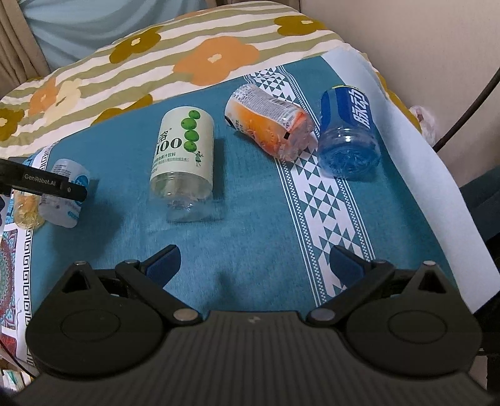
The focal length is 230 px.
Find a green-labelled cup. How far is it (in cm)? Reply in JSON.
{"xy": [183, 159], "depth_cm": 19.6}
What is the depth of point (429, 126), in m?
0.557
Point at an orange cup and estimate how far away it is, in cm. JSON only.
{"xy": [268, 124], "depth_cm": 21.7}
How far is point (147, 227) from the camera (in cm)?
23.5
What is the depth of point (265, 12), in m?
0.825
